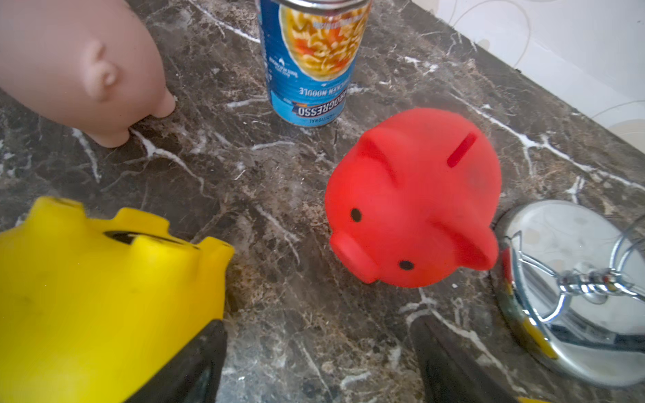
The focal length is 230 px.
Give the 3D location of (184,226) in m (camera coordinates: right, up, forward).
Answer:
(-0.116, -0.019, 0.191)

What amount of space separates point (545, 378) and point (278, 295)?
0.227 metres

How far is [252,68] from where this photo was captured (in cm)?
25.3

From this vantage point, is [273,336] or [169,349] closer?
[169,349]

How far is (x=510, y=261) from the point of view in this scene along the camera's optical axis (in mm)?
201

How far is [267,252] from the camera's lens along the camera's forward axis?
7.59 inches

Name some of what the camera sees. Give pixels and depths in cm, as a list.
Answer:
- red piggy bank (412, 199): 11.4 cm

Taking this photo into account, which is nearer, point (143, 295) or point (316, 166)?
point (143, 295)

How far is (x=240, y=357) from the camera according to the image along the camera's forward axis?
0.548 ft

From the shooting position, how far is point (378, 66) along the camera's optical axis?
0.912 ft

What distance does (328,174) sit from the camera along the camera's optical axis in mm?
223

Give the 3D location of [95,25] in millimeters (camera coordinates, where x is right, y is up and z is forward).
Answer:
(-142, 102, 140)

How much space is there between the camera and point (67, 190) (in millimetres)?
187

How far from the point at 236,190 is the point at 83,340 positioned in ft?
0.445

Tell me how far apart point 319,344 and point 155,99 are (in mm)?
232

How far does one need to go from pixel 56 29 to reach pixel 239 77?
5.37 inches

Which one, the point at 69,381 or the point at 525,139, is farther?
the point at 525,139

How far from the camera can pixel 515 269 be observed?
0.198 metres
